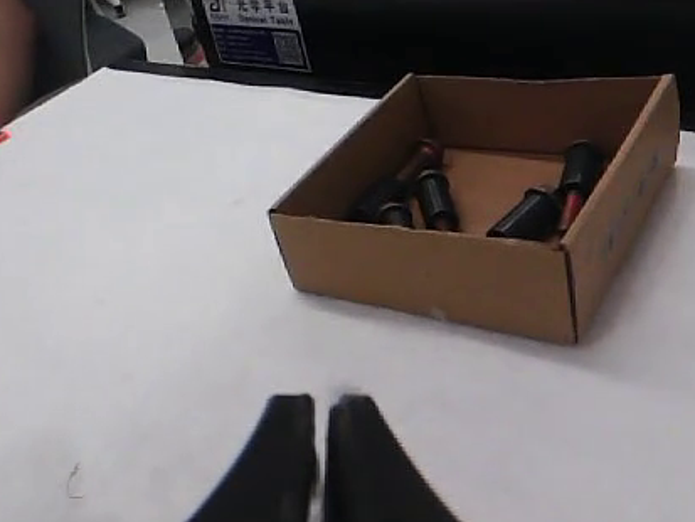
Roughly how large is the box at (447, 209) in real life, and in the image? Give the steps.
Physical size ~ 18.3 cm
Edges: (271, 209), (652, 209)
Apparent size = 652 - 271 = 381 px
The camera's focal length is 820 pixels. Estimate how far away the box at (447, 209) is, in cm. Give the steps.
Distance from the camera = focal length * physical size / apparent size = 820 * 18.3 / 381 = 39.4 cm
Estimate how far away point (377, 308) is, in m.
0.397
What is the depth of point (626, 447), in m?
0.299
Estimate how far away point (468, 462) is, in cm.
31.1
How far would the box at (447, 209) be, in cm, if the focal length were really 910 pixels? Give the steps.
Distance from the camera = focal length * physical size / apparent size = 910 * 18.3 / 381 = 43.7 cm
